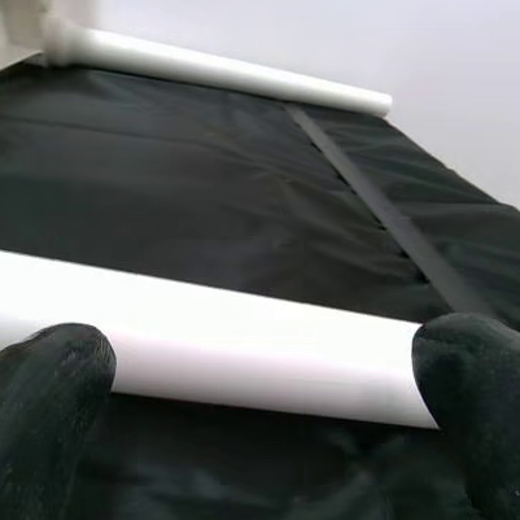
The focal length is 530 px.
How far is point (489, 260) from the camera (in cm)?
25.0
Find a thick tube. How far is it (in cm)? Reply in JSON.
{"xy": [71, 44], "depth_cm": 52.1}
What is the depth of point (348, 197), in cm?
31.1
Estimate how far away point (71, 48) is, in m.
0.521
